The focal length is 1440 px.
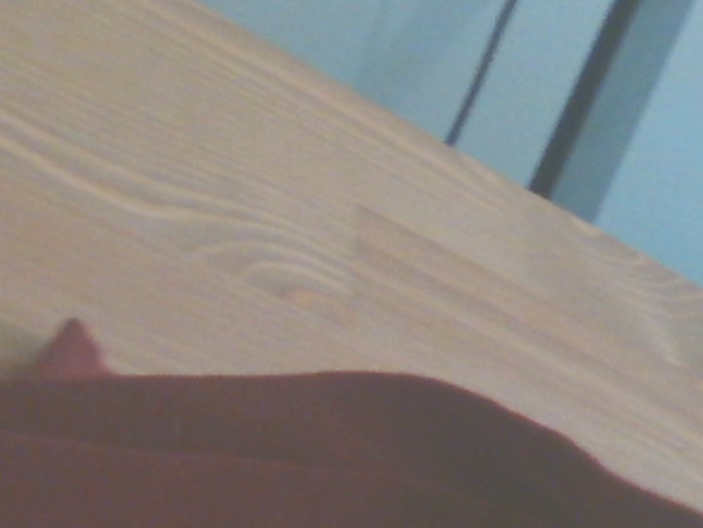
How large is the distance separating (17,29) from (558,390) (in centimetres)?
18.7

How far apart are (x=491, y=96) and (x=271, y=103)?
1.424 feet

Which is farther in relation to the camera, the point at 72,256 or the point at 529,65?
the point at 529,65

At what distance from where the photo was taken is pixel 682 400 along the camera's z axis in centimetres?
47.3

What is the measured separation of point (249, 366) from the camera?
0.360 m

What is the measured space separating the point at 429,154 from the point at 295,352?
10.7 cm

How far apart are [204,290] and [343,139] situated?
0.278ft

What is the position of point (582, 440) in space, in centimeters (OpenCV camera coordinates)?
(6.9, 5.3, 42.9)

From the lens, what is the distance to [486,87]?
2.714 feet

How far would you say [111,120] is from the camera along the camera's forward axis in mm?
370

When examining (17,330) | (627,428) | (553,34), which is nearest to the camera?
(17,330)

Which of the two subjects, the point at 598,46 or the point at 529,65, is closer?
the point at 598,46

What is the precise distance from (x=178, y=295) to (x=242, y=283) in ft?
0.069

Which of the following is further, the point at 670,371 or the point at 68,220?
the point at 670,371

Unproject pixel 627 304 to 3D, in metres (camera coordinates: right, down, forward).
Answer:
(0.093, 0.014, 0.481)

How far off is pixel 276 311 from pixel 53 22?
0.093 metres

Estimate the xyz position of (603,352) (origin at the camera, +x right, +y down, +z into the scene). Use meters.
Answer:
(0.081, 0.028, 0.459)

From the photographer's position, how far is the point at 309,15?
79.0 centimetres

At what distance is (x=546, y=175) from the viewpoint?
0.558 metres

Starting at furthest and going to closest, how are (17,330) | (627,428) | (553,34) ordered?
(553,34), (627,428), (17,330)

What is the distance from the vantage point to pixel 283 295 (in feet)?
1.245

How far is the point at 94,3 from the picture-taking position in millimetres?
387

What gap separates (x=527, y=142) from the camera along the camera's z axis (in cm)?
85.8
